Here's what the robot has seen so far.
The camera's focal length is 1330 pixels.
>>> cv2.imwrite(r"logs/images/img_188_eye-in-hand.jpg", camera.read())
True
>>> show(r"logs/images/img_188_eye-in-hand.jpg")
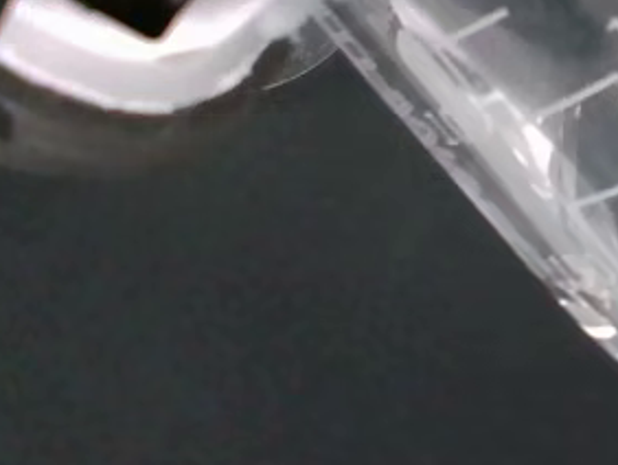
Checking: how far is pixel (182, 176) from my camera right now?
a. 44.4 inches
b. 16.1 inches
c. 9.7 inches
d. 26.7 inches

c

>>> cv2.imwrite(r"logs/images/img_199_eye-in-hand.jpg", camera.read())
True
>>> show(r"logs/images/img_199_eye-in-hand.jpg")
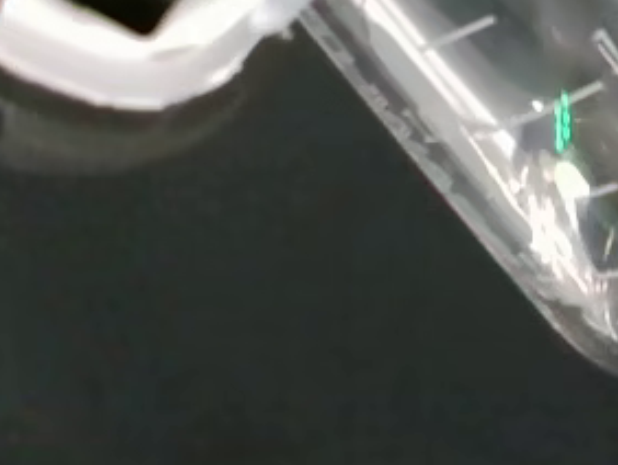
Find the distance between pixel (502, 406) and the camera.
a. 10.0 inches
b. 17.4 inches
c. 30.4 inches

a

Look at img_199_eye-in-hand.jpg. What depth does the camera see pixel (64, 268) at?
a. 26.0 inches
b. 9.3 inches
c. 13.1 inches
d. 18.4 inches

b

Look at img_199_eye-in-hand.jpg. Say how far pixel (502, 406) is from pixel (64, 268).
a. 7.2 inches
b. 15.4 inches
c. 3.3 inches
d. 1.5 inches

c

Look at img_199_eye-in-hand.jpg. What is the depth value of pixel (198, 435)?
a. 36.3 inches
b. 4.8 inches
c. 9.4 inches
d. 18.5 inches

c

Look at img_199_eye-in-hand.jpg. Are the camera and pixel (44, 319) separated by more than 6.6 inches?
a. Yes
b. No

a

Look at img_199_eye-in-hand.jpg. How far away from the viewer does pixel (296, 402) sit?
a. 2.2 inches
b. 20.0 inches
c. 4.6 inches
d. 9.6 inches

d

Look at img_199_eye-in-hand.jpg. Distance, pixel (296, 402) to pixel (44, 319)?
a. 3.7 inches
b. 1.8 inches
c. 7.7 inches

b

